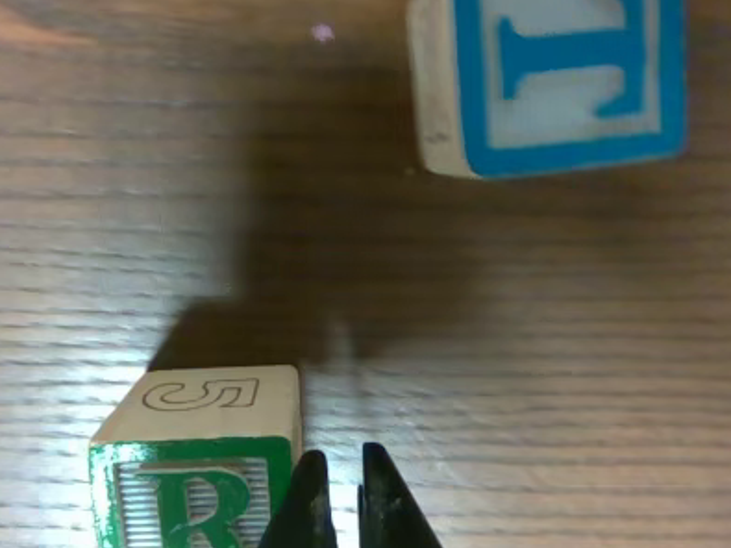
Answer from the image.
Input: Which one's further back, the point at (620, 76) or the point at (76, 4)?
Output: The point at (76, 4)
Input: Determine the distance from the point at (208, 426) to the point at (378, 186). (in centimeters) Roughly is fine.
Output: 5 cm
Input: farther from camera: the point at (685, 219) or the point at (676, 78)?
Output: The point at (685, 219)
Input: Between the point at (620, 76) and the point at (630, 199), what's the distance (centimeters)? Roughly is fine.
Output: 4 cm
